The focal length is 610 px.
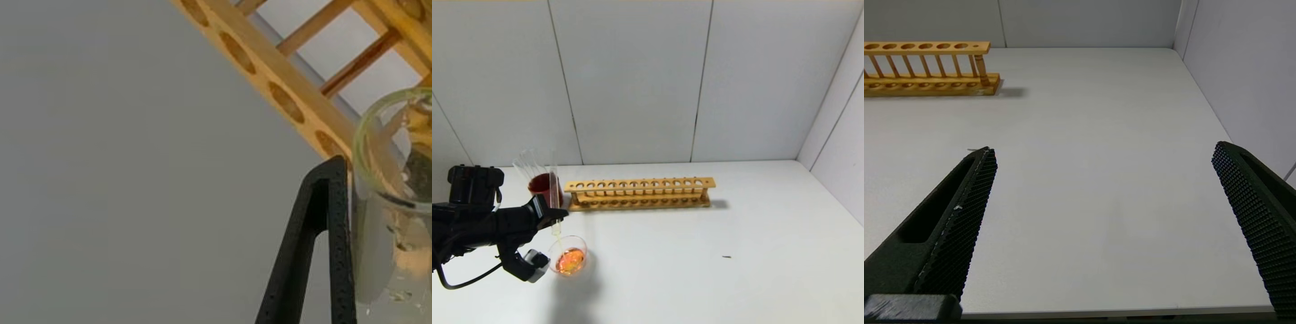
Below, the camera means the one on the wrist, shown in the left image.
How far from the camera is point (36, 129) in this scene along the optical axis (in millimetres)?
478

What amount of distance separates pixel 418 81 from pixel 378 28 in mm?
51

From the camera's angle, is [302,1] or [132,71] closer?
[302,1]

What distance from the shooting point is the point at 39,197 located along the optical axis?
464mm

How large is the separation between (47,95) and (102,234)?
112mm

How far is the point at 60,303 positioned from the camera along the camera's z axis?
0.44m

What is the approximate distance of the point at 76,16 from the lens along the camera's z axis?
1.637 ft

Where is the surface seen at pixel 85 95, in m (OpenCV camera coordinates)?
(-0.091, -0.048, 0.481)

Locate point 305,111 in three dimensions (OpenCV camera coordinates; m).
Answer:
(0.036, -0.020, 0.241)

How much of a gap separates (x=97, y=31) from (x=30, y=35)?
1.91 inches

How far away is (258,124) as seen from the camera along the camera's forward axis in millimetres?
463

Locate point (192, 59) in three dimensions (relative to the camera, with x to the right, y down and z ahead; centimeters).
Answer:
(-1.5, -7.7, 48.2)

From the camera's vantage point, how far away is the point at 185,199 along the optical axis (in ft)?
1.49

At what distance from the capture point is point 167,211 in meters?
0.45

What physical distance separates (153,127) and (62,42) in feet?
0.31

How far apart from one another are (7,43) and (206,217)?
0.20 meters

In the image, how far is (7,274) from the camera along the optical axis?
0.45 metres

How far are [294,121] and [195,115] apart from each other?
211 mm

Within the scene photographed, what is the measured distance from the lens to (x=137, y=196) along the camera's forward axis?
45.7 cm
